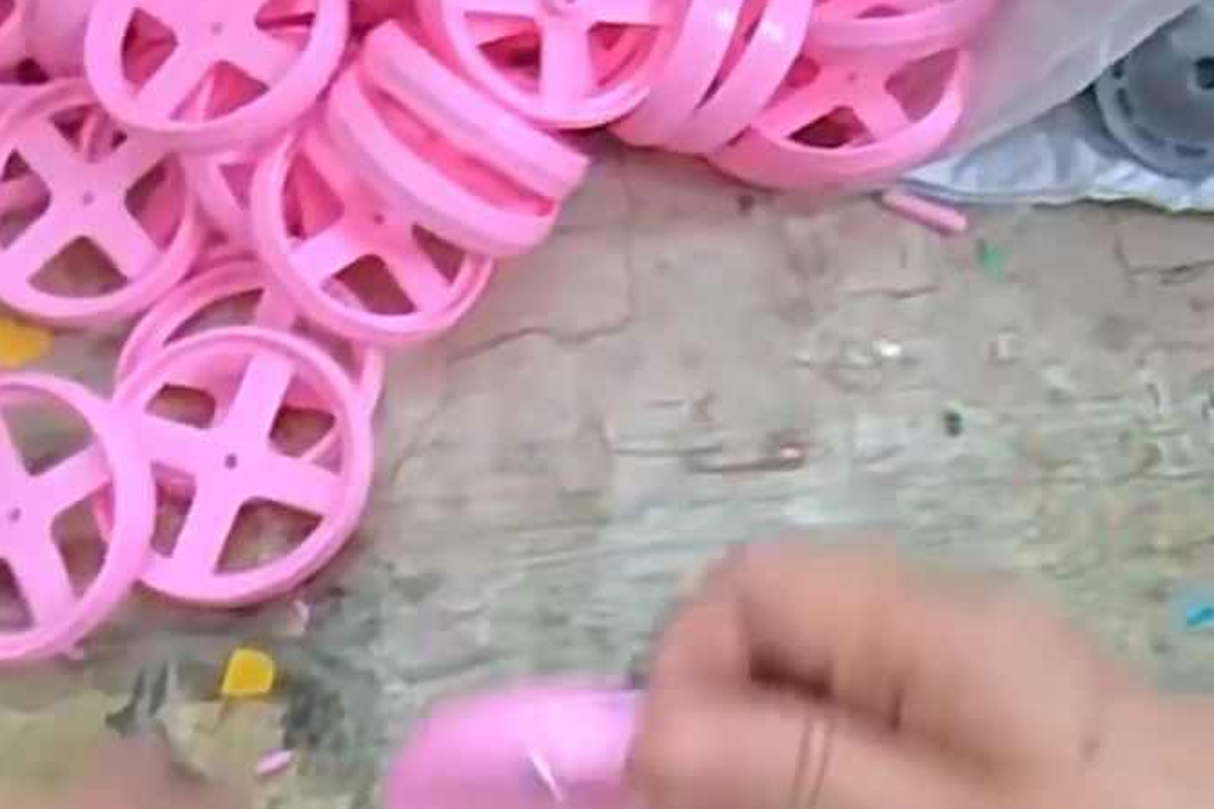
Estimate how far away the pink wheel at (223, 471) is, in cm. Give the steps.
Endpoints: (242, 325), (242, 606)
Real span: about 6.9 cm
Span in the image = 606 - 325 = 281 px
Focal length: about 1460 px
Depth = focal length * real span / span in the image = 1460 * 6.9 / 281 = 35.9 cm
